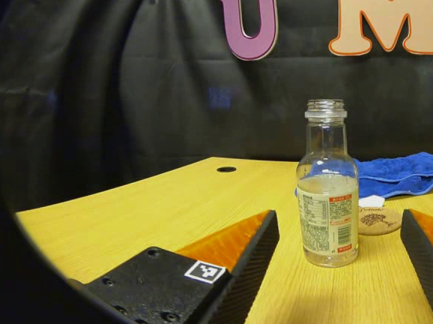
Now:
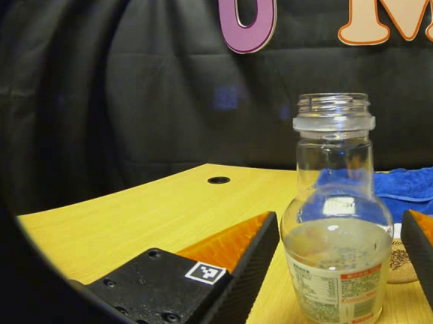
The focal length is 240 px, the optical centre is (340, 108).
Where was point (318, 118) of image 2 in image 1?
[315, 112]
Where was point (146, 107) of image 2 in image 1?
[156, 107]
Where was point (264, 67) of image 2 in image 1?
[266, 73]
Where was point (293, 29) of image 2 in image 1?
[291, 41]
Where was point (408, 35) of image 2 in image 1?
[388, 47]
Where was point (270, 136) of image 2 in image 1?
[270, 132]
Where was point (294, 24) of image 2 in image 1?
[292, 36]
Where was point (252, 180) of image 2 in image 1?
[252, 170]
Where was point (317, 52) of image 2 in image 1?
[311, 60]
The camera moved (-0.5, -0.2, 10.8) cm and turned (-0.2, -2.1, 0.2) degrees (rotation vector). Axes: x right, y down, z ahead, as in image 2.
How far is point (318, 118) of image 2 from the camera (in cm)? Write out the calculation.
Same point in image 1: (315, 112)
Lens distortion: small
Corrected for the turn = (315, 112) rotated by (0.2, 2.1, -0.2) degrees = (324, 111)
Shift in y = 111 - 118 = -7 px, too small to triangulate
Depth ≈ 10.5 cm
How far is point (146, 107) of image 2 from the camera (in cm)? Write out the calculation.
Same point in image 1: (156, 107)
Lens distortion: too large to triangulate
Depth ≈ 59.5 cm
